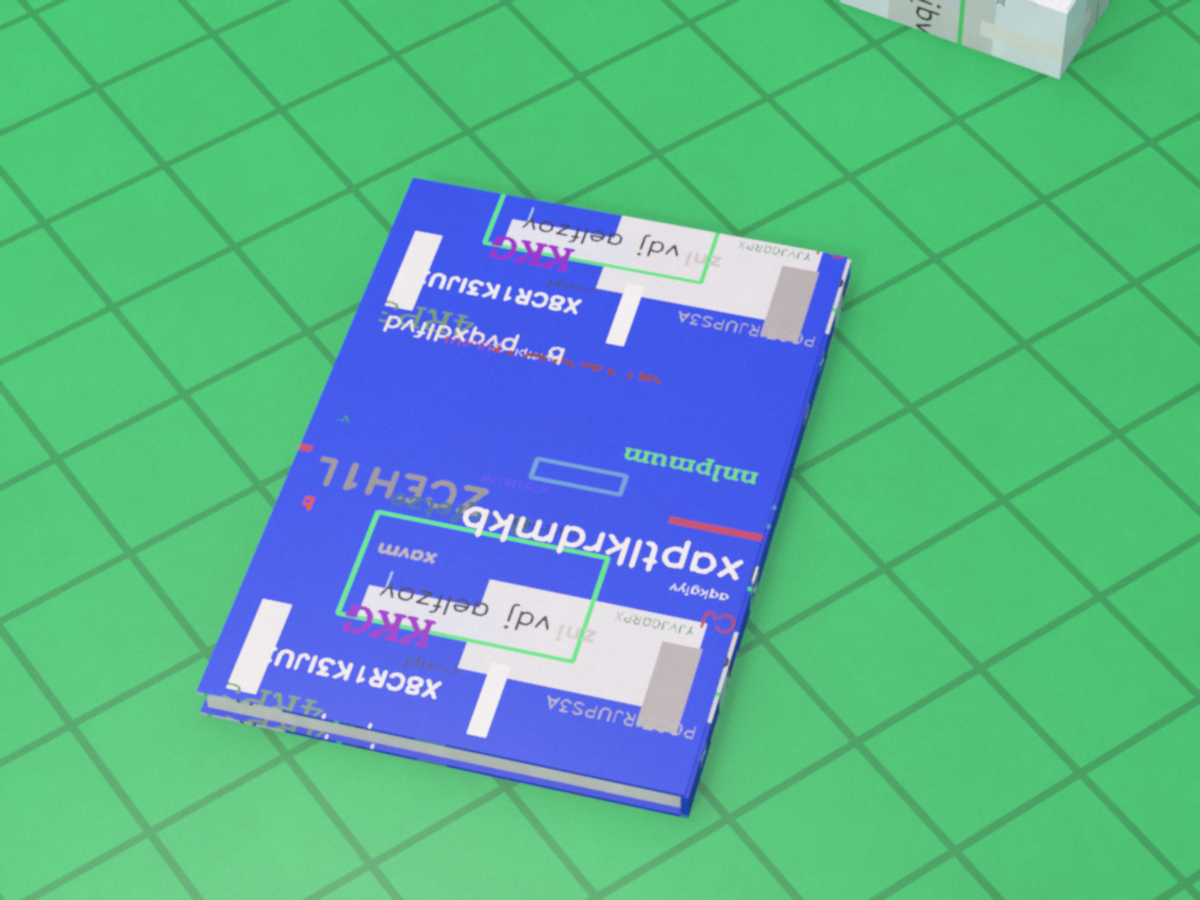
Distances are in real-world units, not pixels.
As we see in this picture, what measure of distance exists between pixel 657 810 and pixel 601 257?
18.1cm

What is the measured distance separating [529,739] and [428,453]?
0.098 meters

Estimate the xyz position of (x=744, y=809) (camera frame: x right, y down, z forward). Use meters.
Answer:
(0.036, 0.090, 0.860)

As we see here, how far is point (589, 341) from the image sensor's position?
0.947 meters

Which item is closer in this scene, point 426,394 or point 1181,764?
point 1181,764

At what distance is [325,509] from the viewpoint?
911 millimetres

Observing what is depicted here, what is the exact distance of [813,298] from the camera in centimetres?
95.6

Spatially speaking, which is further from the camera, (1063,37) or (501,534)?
(1063,37)

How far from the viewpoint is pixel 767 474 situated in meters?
0.916

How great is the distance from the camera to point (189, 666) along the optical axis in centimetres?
89.1

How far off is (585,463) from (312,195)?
13.6cm

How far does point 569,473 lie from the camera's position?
91.7cm

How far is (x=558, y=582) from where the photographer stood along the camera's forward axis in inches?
35.19

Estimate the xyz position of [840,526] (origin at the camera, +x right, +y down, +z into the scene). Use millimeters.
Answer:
(64, 20, 917)

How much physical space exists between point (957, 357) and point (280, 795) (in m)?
0.230

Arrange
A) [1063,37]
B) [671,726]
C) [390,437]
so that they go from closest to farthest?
[671,726] → [390,437] → [1063,37]

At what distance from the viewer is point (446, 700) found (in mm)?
870
